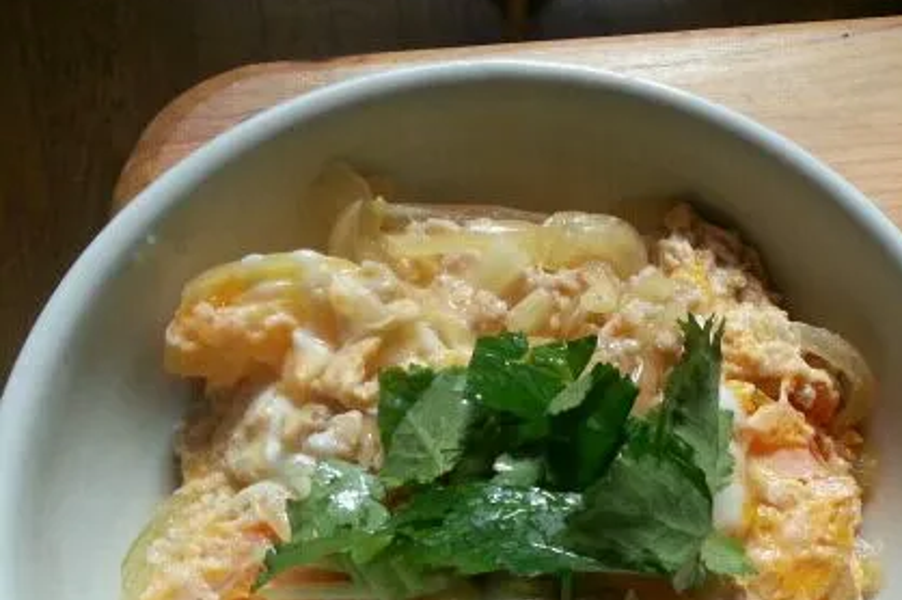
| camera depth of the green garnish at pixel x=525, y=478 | 0.349 m |
